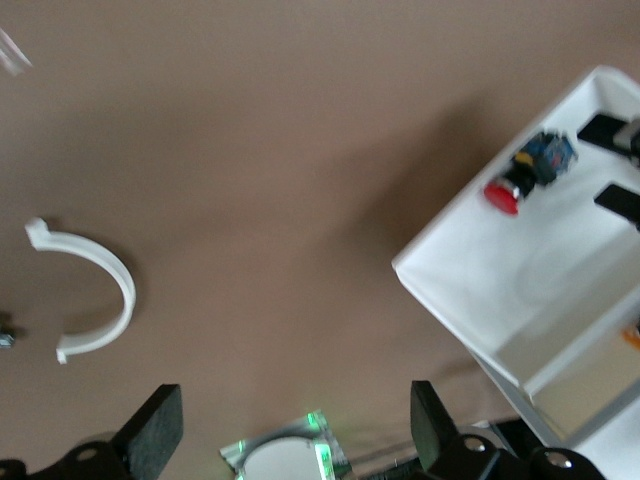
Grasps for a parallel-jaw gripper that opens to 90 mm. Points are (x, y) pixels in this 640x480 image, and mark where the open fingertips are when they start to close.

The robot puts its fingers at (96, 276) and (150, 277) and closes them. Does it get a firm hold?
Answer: Yes

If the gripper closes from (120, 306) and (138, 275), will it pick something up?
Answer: No

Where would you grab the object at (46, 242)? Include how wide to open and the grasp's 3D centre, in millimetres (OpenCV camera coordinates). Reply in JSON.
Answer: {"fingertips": [[116, 293], [143, 292]], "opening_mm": 31, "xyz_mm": [-243, 61, 487]}

